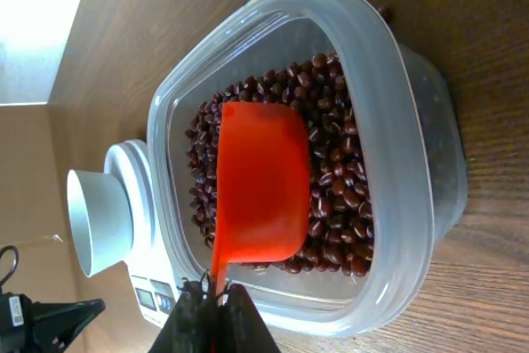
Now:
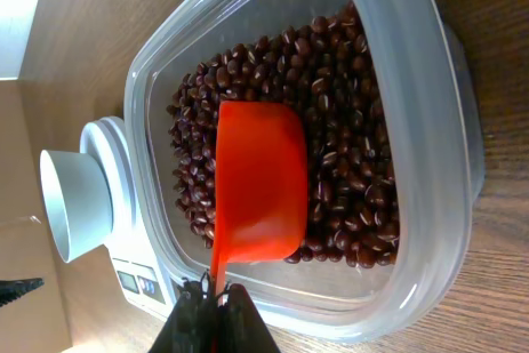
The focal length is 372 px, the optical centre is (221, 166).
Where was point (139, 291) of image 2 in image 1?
[156, 308]
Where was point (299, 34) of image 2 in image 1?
[302, 69]
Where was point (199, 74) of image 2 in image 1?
[214, 102]
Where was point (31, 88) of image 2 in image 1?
[59, 112]
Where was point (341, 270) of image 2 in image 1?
[337, 278]
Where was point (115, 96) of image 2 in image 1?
[139, 121]
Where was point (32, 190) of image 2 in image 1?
[56, 209]
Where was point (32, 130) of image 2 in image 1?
[59, 152]
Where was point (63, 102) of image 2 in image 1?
[89, 125]
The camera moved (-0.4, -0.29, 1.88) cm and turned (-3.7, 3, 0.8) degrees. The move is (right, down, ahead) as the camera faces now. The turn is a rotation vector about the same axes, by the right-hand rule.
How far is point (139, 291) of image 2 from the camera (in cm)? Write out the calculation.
In image 1: (156, 308)
Lens distortion: small
Corrected for the turn = (156, 308) rotated by (3.7, -3, -0.8) degrees = (139, 283)
Disparity in y = 283 - 291 = -8 px, too small to triangulate
Depth ~ 41.7 cm
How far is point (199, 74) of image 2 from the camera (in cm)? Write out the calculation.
In image 1: (214, 102)
Lens distortion: small
Corrected for the turn = (214, 102) rotated by (3.7, -3, -0.8) degrees = (193, 77)
Disparity in x = 193 - 199 = -6 px, too small to triangulate
Depth ~ 18.0 cm
